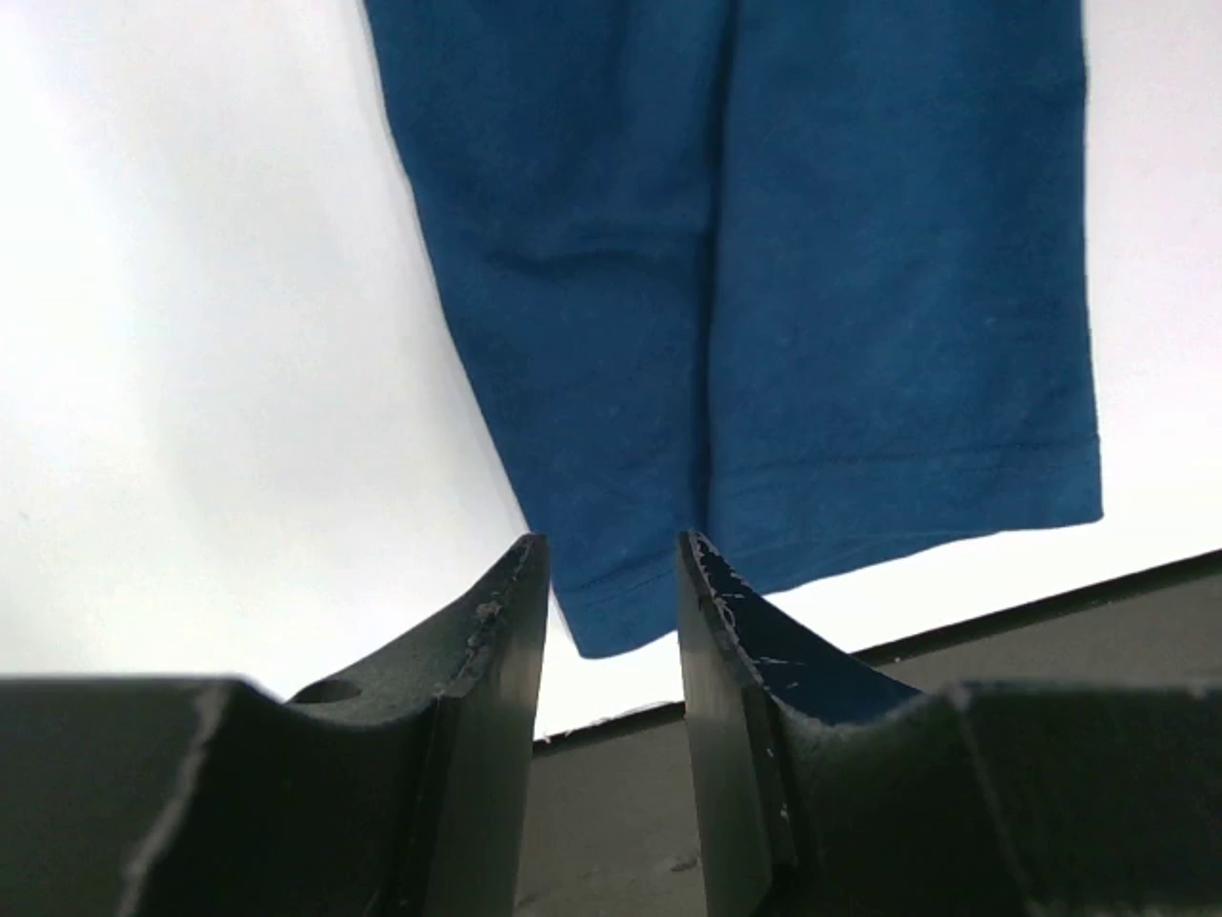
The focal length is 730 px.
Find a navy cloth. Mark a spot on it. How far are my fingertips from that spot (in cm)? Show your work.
Where the fingertips would meet: pixel (603, 547), depth ≈ 14.9 cm
Navy cloth: pixel (757, 253), depth ≈ 20.3 cm
Forward = object depth − fingertip depth = 20.3 − 14.9 = 5.4 cm
Right of the fingertips ≈ 4.2 cm
Down from the fingertips ≈ -7.6 cm
Total distance = √(forward² + right² + down²) = √(5.4² + 4.2² + (-7.6)²) = 10.2 cm
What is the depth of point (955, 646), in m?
0.25
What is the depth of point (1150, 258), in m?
0.22
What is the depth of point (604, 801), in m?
0.26
